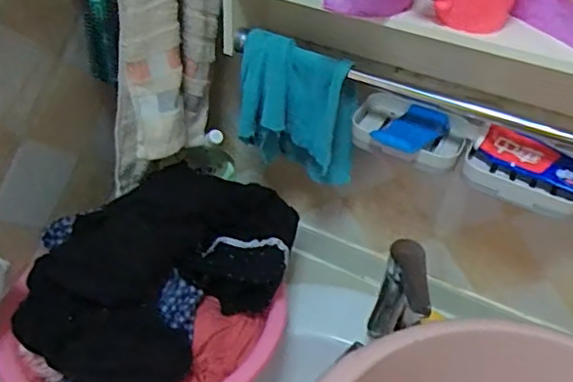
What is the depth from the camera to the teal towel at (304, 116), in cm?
71.5
